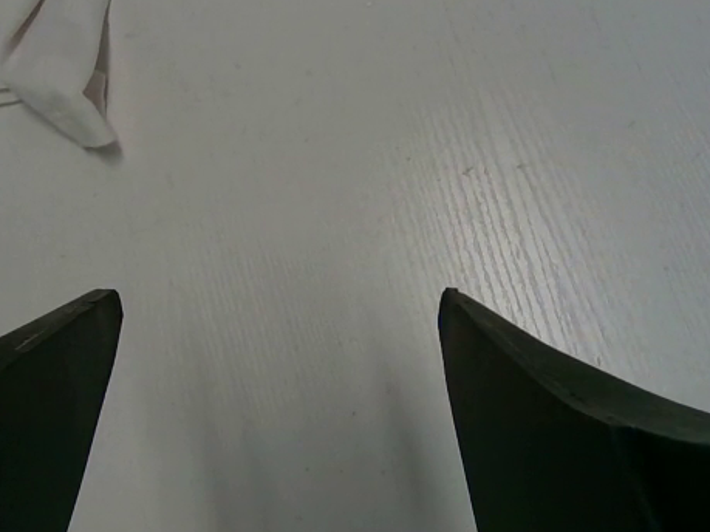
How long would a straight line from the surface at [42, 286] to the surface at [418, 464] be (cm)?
23.5 cm
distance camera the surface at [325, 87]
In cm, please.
34.2 cm
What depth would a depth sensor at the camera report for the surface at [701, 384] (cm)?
29.2 cm
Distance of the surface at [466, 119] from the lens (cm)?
32.8 cm
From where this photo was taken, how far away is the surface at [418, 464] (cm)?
30.2 cm
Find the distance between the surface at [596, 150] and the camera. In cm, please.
31.6 cm
